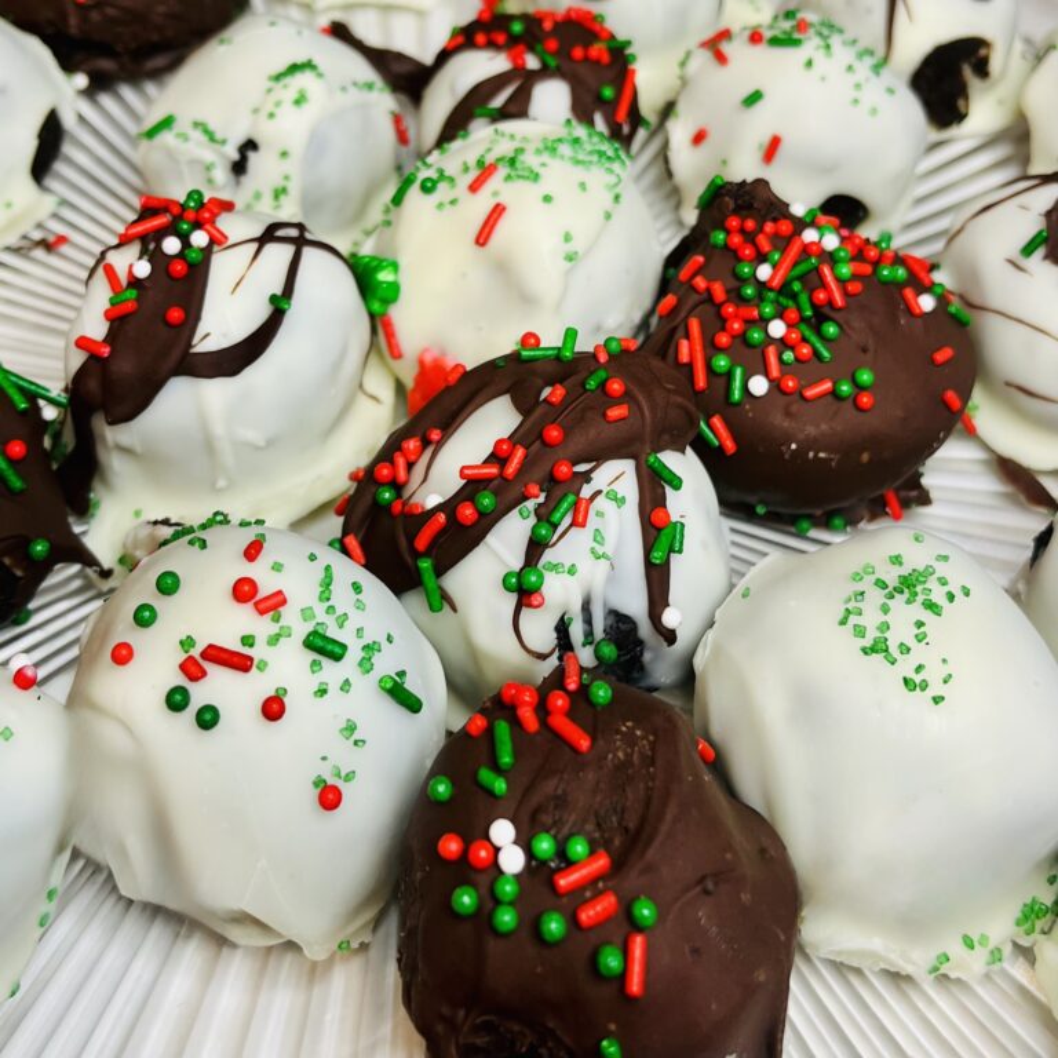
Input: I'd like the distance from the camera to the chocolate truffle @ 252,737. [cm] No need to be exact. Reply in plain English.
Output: The depth of the chocolate truffle @ 252,737 is 14 centimeters.
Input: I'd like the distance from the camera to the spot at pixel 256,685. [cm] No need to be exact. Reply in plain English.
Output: The depth of the spot at pixel 256,685 is 14 centimeters.
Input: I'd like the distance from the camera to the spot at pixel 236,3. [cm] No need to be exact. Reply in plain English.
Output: The depth of the spot at pixel 236,3 is 20 centimeters.
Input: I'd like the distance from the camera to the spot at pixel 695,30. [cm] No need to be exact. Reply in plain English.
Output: The depth of the spot at pixel 695,30 is 21 centimeters.
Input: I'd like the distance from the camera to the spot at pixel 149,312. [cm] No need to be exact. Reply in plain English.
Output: The depth of the spot at pixel 149,312 is 16 centimeters.
